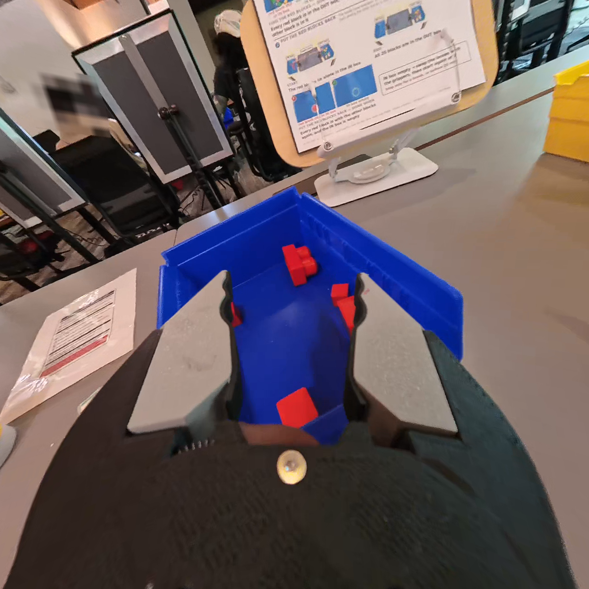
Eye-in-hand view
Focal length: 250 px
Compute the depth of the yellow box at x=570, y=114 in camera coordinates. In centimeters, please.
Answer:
34.1
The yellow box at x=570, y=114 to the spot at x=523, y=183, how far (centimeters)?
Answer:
9.9
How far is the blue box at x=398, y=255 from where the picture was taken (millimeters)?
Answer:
197
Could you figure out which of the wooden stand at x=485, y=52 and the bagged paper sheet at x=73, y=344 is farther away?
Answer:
bagged paper sheet
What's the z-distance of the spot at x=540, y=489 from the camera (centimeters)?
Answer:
5.0
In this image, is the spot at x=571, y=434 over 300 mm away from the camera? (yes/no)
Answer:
No
